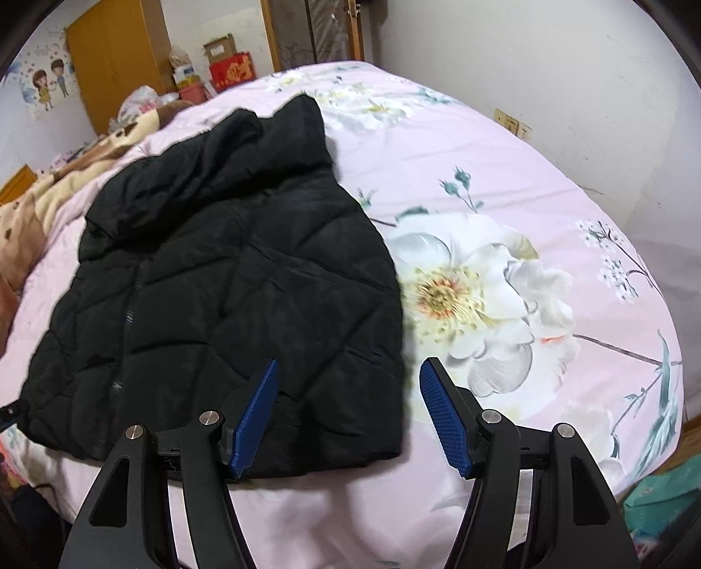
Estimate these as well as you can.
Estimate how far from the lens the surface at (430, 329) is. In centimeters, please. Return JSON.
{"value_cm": 19.6}
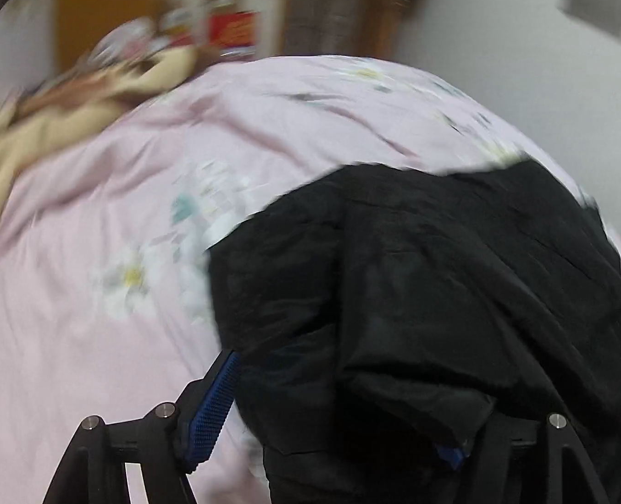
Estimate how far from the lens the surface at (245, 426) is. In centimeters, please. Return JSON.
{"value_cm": 16.9}
